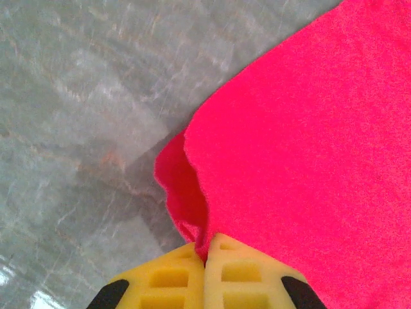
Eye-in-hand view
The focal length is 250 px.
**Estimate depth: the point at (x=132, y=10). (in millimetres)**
198 mm

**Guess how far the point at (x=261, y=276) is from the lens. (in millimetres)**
68 mm

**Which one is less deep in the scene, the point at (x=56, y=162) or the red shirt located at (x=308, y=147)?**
the point at (x=56, y=162)

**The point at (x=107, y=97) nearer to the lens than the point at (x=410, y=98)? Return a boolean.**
true

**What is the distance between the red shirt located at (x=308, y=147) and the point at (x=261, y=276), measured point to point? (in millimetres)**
167 mm

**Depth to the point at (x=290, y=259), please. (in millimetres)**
207 mm

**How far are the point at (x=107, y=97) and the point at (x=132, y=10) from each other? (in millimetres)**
73 mm

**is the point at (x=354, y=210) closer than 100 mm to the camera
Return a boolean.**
false

